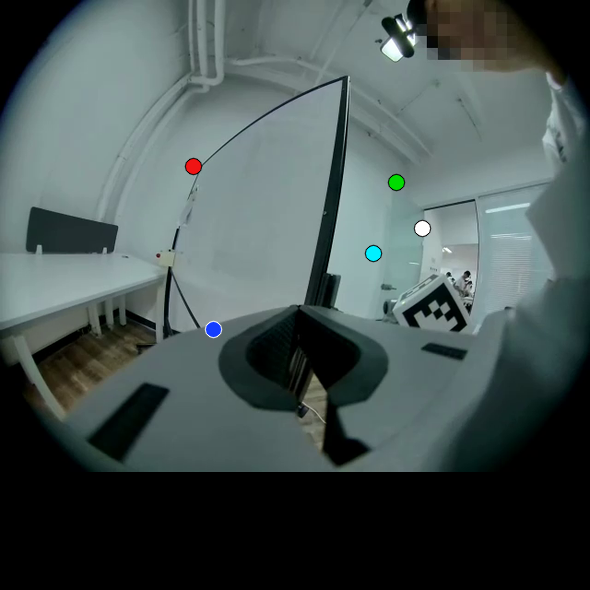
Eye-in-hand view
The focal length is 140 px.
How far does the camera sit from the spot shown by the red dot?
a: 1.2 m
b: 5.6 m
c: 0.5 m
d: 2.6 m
a
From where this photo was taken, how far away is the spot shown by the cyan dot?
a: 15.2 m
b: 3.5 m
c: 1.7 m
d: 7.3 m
c
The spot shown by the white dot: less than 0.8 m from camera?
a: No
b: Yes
a
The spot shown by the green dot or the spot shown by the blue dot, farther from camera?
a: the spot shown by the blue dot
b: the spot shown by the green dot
b
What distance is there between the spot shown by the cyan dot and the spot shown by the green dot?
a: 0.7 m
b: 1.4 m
b
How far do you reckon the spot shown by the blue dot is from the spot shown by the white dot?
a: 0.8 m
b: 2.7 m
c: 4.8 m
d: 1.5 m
b
